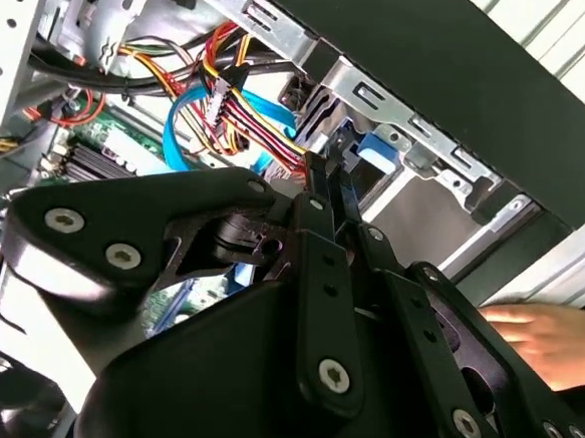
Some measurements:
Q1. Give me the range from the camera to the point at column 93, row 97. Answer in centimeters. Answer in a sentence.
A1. From where the picture was taken, the point at column 93, row 97 is about 29.5 centimeters away.

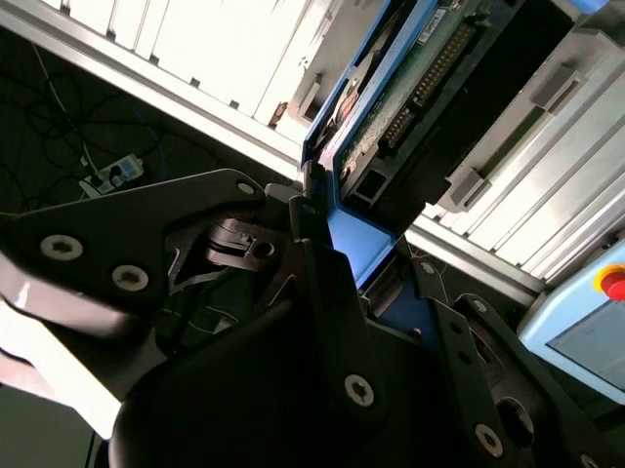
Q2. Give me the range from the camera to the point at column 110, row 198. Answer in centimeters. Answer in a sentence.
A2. From where the picture was taken, the point at column 110, row 198 is about 8.3 centimeters away.

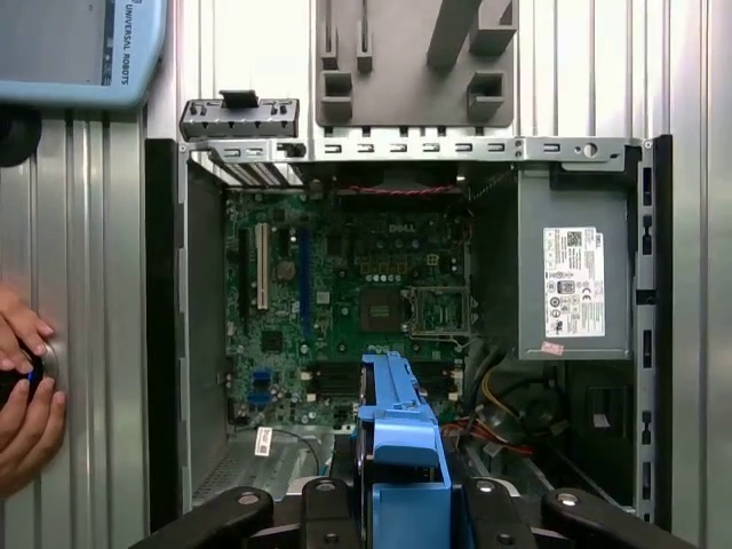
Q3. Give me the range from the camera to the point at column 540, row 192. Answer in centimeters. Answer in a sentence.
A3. From where the picture was taken, the point at column 540, row 192 is about 31.9 centimeters away.

